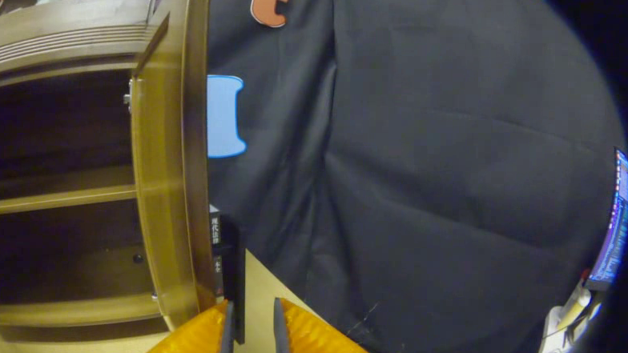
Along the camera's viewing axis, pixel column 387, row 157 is 0.82 m out.
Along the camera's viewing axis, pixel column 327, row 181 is 1.01 m out.
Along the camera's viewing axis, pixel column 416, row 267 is 0.74 m out.
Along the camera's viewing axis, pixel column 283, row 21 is 0.86 m out.
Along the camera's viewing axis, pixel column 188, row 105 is 0.10 m out.
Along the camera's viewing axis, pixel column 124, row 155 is 0.47 m out.
